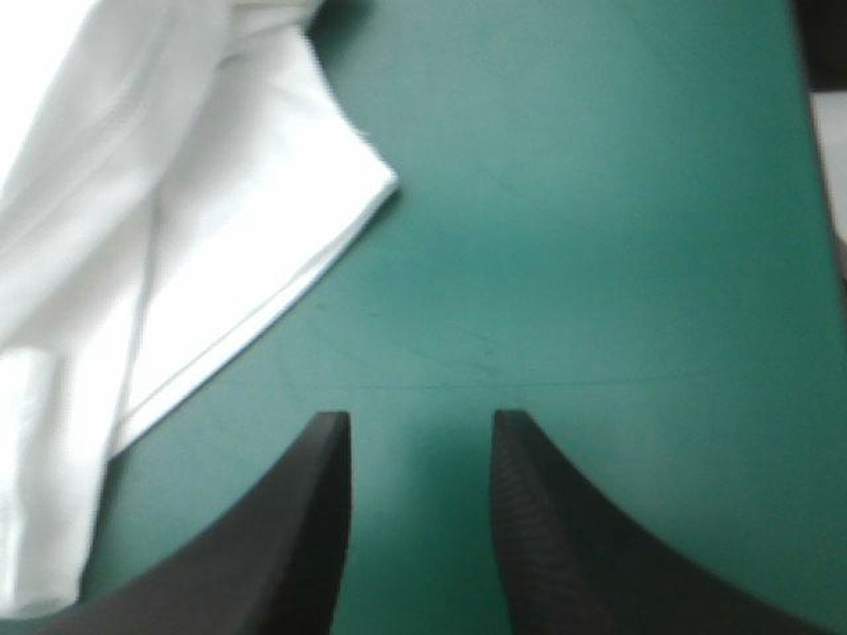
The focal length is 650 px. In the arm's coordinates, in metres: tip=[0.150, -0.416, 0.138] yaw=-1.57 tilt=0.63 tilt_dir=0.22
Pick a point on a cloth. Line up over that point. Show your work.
Cloth: at (189, 177)
Going straight down, the gripper lands at: (460, 454)
Offset right in the image ≈ -0.078 m
Offset up in the image ≈ 0.084 m
Image right, in the arm's axes = (cos(yaw), sin(yaw)) = (cos(-1.57), sin(-1.57)) = (0.001, -1.000)
Image up, in the arm's axes = (-sin(yaw), cos(yaw)) = (1.000, 0.001)
Move = offset right × image right + offset up × image up = -0.078 × (0.001, -1.000) + 0.084 × (1.000, 0.001) = (0.084, 0.078) m
New position = tip + move = (0.150, -0.416) + (0.084, 0.078) = (0.234, -0.338) m
Distance to move = √(0.084² + 0.078²) = 0.115 m
Lined up already (within 0.02 m)? 0.115 ≥ 0.02, so no
